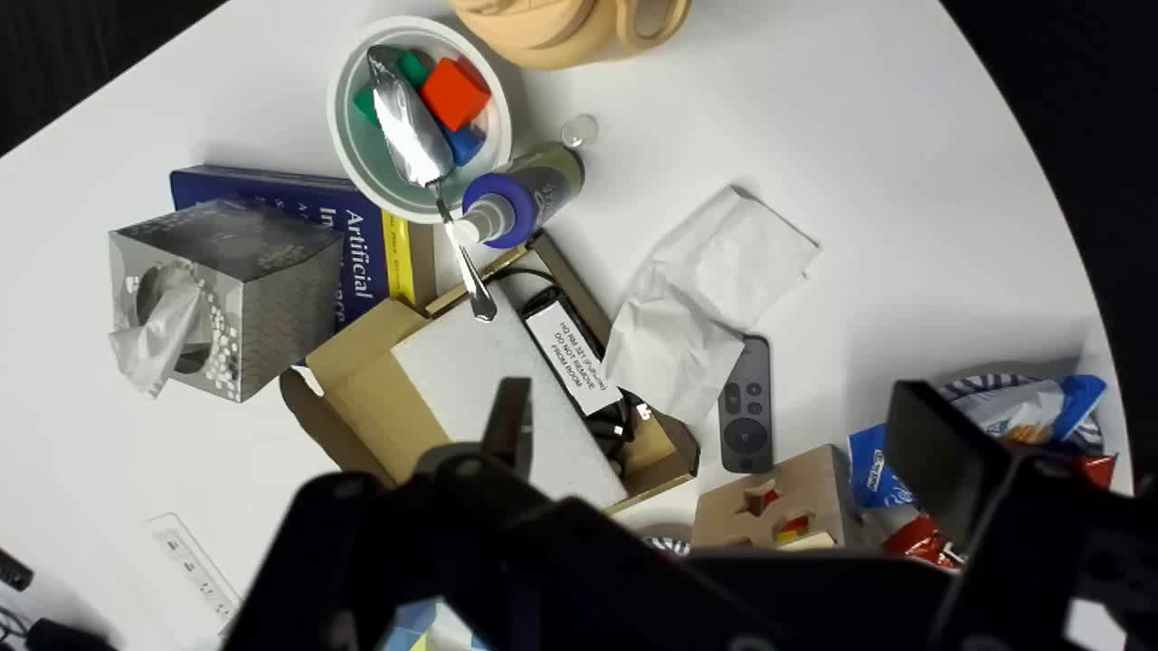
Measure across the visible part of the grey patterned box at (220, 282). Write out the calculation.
Actual span ≈ 16.6 cm
Endpoints: (209, 392), (230, 199)
Span in the image = √((230 - 209)² + (392 - 199)²) = 194 px
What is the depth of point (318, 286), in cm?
56.9
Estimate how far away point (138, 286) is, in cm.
48.4
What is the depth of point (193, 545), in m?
0.850
